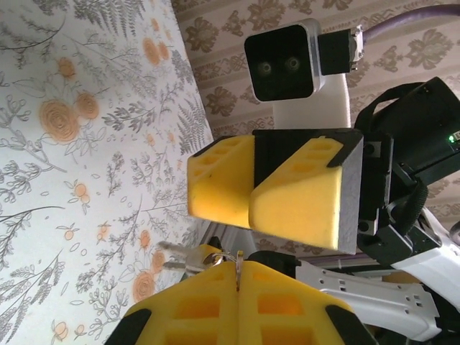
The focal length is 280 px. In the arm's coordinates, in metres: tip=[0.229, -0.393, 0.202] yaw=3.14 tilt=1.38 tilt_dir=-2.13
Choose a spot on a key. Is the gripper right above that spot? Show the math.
Key: at (238, 267)
Where the gripper would land: left of the picture
Error right in the picture ≈ -0.010 m (measured parallel to the ground, though from here the point appears right of the landing spot)
Error up in the picture ≈ 0.001 m
Picture right, in the arm's axes = (cos(yaw), sin(yaw)) = (cos(3.14), sin(3.14)) = (-1.000, 0.002)
Picture up, in the arm's axes = (-sin(yaw), cos(yaw)) = (-0.002, -1.000)
Move = error right × picture right + error up × picture up = -0.010 × (-1.000, 0.002) + 0.001 × (-0.002, -1.000) = (0.010, -0.001) m
New position = tip + move = (0.229, -0.393) + (0.010, -0.001) = (0.239, -0.394) m
Length of the move = √(0.010² + (-0.001)²) = 0.010 m
Lined up (within 0.02 m)? 0.010 < 0.02, so yes
